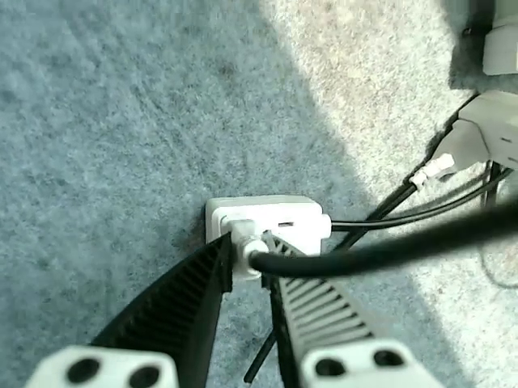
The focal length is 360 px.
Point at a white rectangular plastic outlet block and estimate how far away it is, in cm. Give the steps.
Pixel: (294, 217)
Edges: (205, 213), (330, 228)
Apparent span = √((330 − 205)² + (228 − 213)²) = 126 px
True span ≈ 5.2 cm
Depth = focal length × true span / apparent span = 360 × 5.2 / 126 = 14.9 cm
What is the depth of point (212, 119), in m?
0.141
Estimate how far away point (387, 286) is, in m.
0.186
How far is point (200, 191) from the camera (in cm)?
14.9
